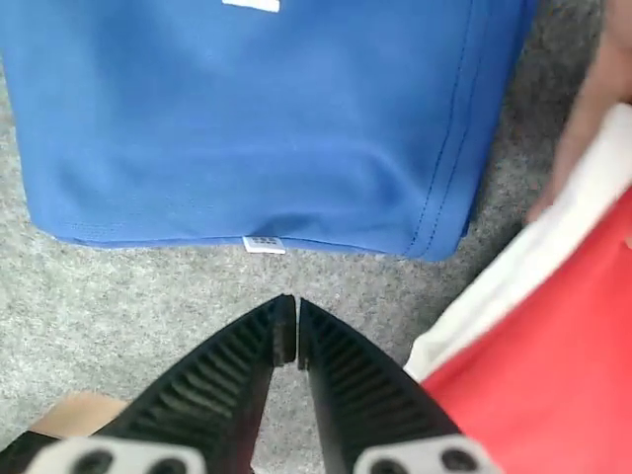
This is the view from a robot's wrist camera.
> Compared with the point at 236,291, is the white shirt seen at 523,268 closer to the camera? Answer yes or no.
yes
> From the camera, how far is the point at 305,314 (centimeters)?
around 12.6 cm
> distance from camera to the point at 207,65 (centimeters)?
around 15.0 cm
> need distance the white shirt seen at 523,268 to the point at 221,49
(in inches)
around 5.1 in
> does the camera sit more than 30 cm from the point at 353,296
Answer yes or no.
no
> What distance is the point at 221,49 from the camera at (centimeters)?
around 14.9 cm
